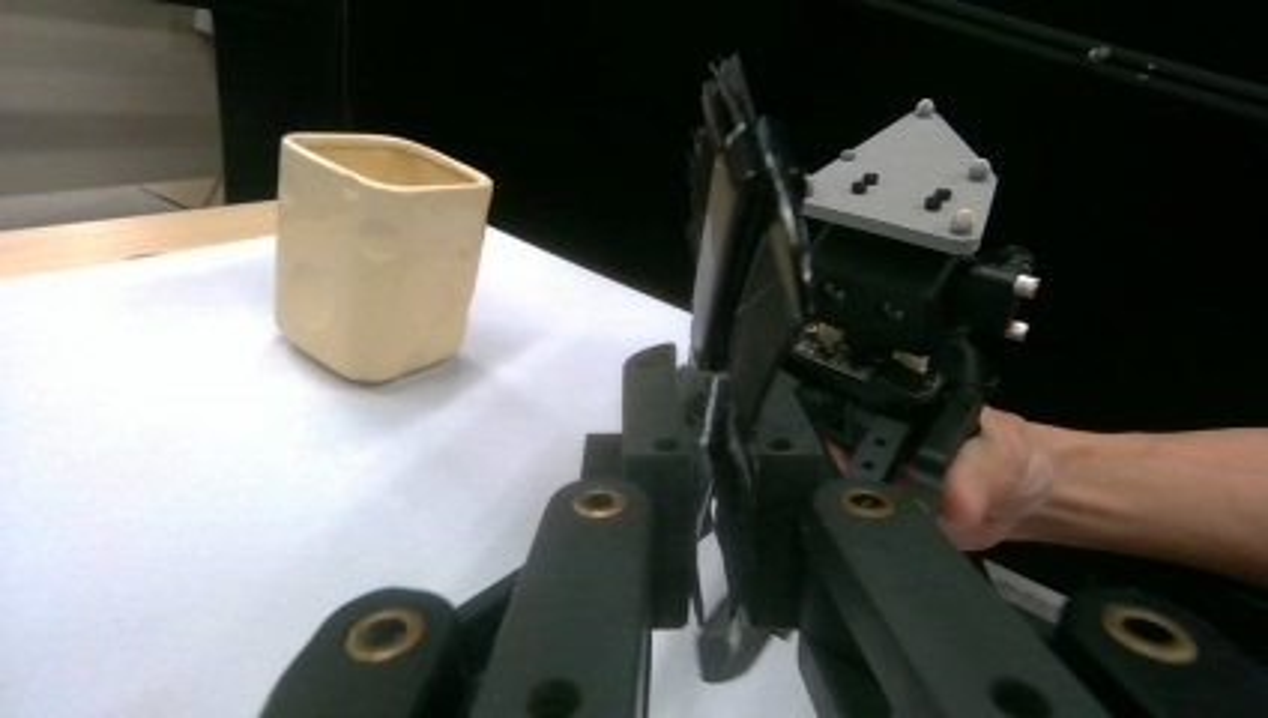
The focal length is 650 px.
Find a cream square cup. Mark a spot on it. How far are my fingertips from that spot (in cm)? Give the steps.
Where the fingertips would meet: at (690, 402), depth ≈ 11.4 cm
Cream square cup: at (381, 201), depth ≈ 28.6 cm
Ahead = object depth − fingertip depth = 28.6 − 11.4 = 17.2 cm
Right of the fingertips ≈ -12.2 cm
Down from the fingertips ≈ -7.7 cm
Distance = √(ahead² + right² + down²) = √(17.2² + (-12.2)² + (-7.7)²) = 22.4 cm
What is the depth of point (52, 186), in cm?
123.4
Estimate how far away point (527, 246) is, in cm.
58.3
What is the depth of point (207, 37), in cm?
137.3
